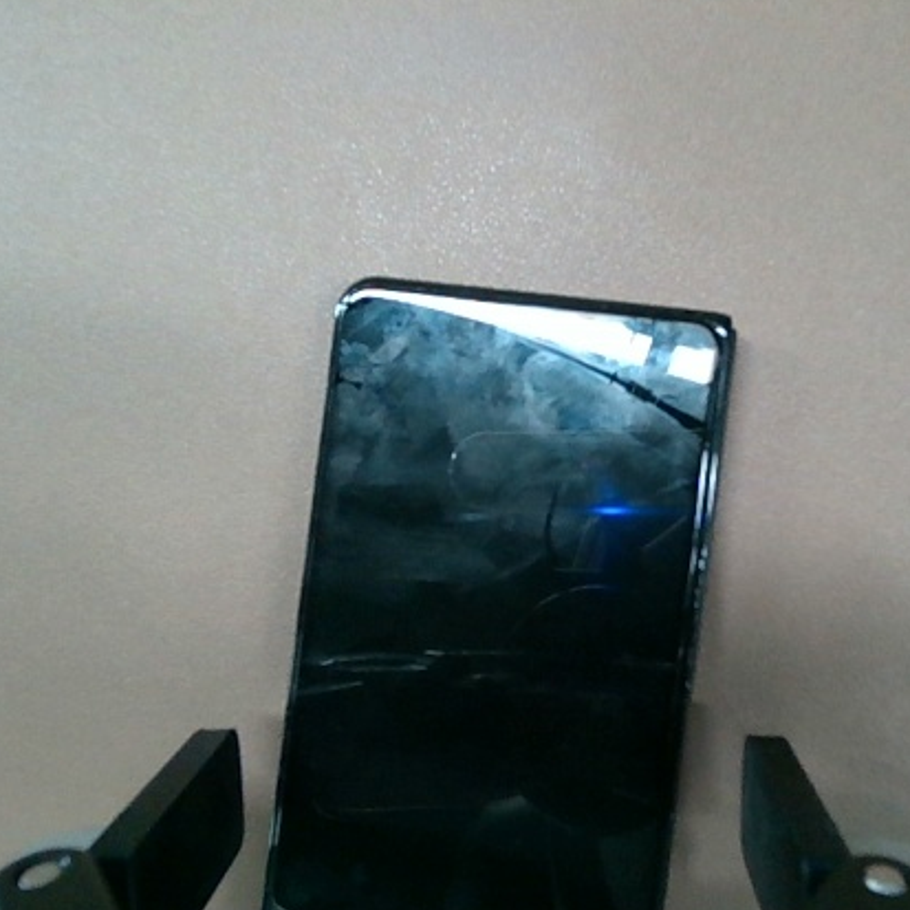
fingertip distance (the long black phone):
25 mm
